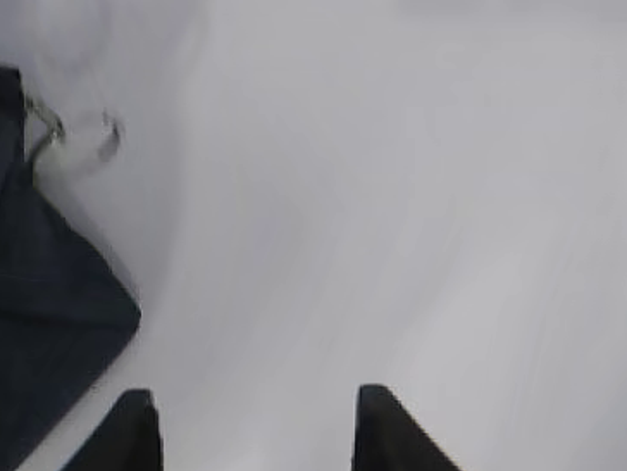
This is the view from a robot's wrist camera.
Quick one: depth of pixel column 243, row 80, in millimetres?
301 mm

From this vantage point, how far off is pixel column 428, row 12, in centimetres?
29.8 cm

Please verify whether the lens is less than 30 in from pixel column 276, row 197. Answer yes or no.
yes

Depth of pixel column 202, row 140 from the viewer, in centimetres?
30.0 cm

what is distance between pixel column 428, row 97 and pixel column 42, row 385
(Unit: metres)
0.159 m

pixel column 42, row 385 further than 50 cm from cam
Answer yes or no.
no

